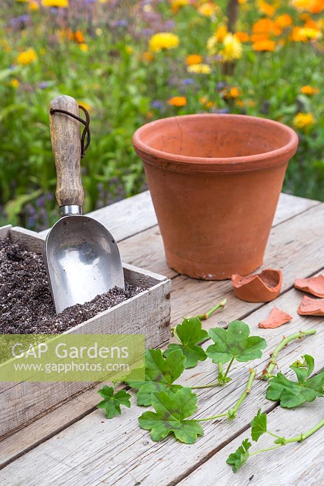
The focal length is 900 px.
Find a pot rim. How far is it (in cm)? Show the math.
Pixel: (216, 161)
Edges: (134, 147), (295, 148)
Apparent span = √((295 − 134)² + (148 − 147)²) = 161 px
Actual span ≈ 19.4 cm
Depth = focal length × actual span ÷ apparent span = 900 × 19.4 ÷ 161 = 108.4 cm
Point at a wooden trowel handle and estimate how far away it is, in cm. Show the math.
Pixel: (66, 151)
Edges: (62, 95), (70, 205)
Apparent span = √((70 − 62)² + (205 − 95)²) = 110 px
Actual span ≈ 12.4 cm
Depth = focal length × actual span ÷ apparent span = 900 × 12.4 ÷ 110 = 101.5 cm
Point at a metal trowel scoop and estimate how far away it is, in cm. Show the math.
Pixel: (76, 232)
Edges: (59, 96), (85, 300)
Apparent span = √((85 − 59)² + (300 − 96)²) = 206 px
Actual span ≈ 23.3 cm
Depth = focal length × actual span ÷ apparent span = 900 × 23.3 ÷ 206 = 101.8 cm
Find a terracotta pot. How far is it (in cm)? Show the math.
Pixel: (215, 188)
Edges: (214, 279), (215, 115)
Apparent span = √((215 − 214)² + (279 − 115)²) = 164 px
Actual span ≈ 20.7 cm
Depth = focal length × actual span ÷ apparent span = 900 × 20.7 ÷ 164 = 113.6 cm
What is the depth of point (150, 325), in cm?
99.9
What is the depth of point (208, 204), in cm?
110.7
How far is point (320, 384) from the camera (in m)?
0.92
